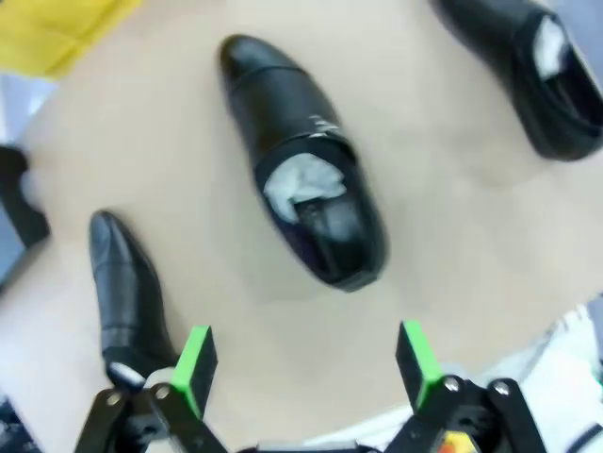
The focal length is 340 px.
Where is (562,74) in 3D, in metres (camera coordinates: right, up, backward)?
(0.238, 0.145, -0.220)

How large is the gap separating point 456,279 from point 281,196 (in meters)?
0.191

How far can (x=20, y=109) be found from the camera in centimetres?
154.7

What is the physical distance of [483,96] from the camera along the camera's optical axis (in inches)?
11.38

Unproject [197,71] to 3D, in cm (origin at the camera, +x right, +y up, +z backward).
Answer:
(-11.7, 18.3, -34.4)

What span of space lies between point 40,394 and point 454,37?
883mm

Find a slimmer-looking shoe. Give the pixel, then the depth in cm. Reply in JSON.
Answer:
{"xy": [123, 274], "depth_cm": 34.0}

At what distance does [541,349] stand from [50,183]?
0.780 metres

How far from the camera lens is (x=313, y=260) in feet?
0.856

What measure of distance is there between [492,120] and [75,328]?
2.000 ft

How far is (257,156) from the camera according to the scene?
25.2 cm

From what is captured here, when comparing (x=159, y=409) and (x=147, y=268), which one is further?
(x=147, y=268)

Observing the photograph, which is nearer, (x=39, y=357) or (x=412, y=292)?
(x=412, y=292)

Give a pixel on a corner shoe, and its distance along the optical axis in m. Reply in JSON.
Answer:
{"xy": [557, 67], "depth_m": 0.218}

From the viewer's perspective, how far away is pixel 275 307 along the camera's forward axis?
14.09 inches

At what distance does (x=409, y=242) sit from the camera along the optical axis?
322 millimetres

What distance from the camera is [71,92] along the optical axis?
384 millimetres

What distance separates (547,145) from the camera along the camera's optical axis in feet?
0.816

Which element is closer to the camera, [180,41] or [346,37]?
[346,37]
